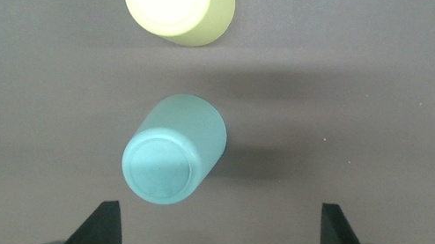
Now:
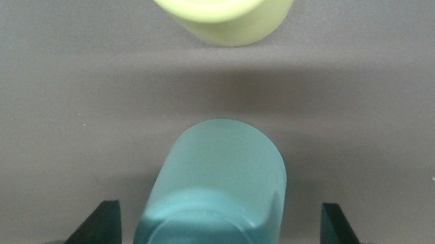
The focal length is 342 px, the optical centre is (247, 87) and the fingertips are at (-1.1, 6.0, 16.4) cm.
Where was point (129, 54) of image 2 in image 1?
[123, 48]
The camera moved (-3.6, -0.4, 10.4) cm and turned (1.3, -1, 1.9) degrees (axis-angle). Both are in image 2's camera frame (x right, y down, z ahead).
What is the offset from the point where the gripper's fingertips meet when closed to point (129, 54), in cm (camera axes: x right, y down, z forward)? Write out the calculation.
In image 1: (123, 48)
Lens distortion: small
Corrected for the turn = (123, 48) rotated by (-1.3, 1, -1.9) degrees = (129, 60)
Shift in y = 60 - 54 = 6 px, too small to triangulate
Depth ≈ 20.4 cm
Right of the camera = (x - centre x) · depth / focal length = (129 - 247) · 20.4 / 342 = -7.0 cm
Down from the camera = (y - centre y) · depth / focal length = (54 - 87) · 20.4 / 342 = -2.0 cm
From the fingertips = (right, down, depth) - fingertips = (-7.0, -2.0, 20.4) - (-1.1, 6.0, 16.4) = (-5.9, -8.0, 4.0) cm
Between the fingers? no
